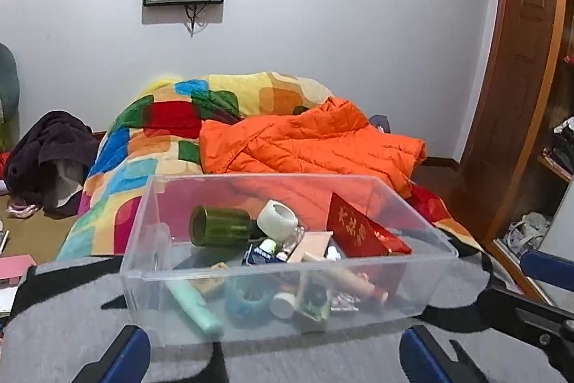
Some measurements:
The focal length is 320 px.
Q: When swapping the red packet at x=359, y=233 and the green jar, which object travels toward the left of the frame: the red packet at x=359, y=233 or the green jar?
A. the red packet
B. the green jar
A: A
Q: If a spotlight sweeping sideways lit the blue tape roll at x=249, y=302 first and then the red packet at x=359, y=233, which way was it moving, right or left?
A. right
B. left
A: A
